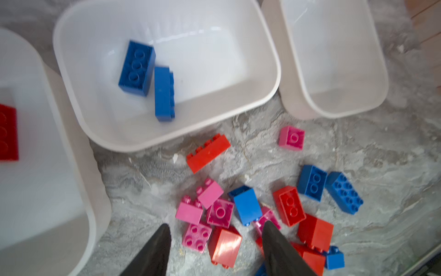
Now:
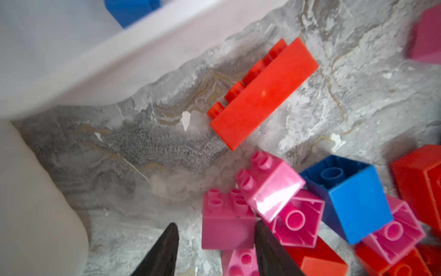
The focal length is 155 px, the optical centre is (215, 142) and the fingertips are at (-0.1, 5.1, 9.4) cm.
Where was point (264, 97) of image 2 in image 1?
[208, 154]
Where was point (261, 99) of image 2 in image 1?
[207, 154]
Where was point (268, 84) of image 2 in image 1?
[211, 149]
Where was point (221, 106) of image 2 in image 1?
[192, 155]
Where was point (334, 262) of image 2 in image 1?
[235, 234]
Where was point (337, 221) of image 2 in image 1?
[238, 214]
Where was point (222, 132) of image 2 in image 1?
[191, 166]
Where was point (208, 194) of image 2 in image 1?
[181, 198]
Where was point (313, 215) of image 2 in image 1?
[229, 211]
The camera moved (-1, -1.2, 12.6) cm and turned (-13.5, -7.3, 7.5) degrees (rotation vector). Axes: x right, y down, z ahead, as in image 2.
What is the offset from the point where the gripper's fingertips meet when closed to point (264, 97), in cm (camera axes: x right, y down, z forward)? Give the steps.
Match in image 1: (208, 154)
Lens distortion: small
Without the rotation = (208, 154) rotated by (13.5, 7.3, -7.5) degrees = (227, 117)
Shift in x = 227 - 264 = -37 px
Pixels from centre = 227 - 215 = 12 px
Depth = (focal length * move right - pixels from centre * move ahead) / shift = (155 * (-1) - 12 * 12.6) / (-37) = (-155 - 151.2) / (-37) = -306.2 / (-37) = 8.3 cm
Right of the camera ≈ 2.6 cm
Down from the camera ≈ -2.2 cm
Offset = (right, down, depth) - fingertips = (2.6, -2.2, 8.3) - (-0.1, 5.1, 9.4) = (2.7, -7.3, -1.1) cm
Between the fingers? no
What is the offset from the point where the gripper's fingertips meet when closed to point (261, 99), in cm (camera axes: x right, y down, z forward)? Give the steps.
Match in image 1: (207, 154)
Lens distortion: small
Without the rotation = (207, 154) rotated by (13.5, 7.3, -7.5) degrees = (226, 117)
Shift in x = 226 - 261 = -35 px
Pixels from centre = 226 - 215 = 11 px
Depth = (focal length * move right - pixels from centre * move ahead) / shift = (155 * (-1) - 11 * 12.6) / (-35) = (-155 - 138.6) / (-35) = -293.6 / (-35) = 8.4 cm
Right of the camera = (x - centre x) * depth / focal length = (261 - 215) * 8.4 / 155 = 2.5 cm
Down from the camera = (y - centre y) * depth / focal length = (99 - 142) * 8.4 / 155 = -2.3 cm
Offset = (right, down, depth) - fingertips = (2.5, -2.3, 8.4) - (-0.1, 5.1, 9.4) = (2.6, -7.4, -1.0) cm
Between the fingers? no
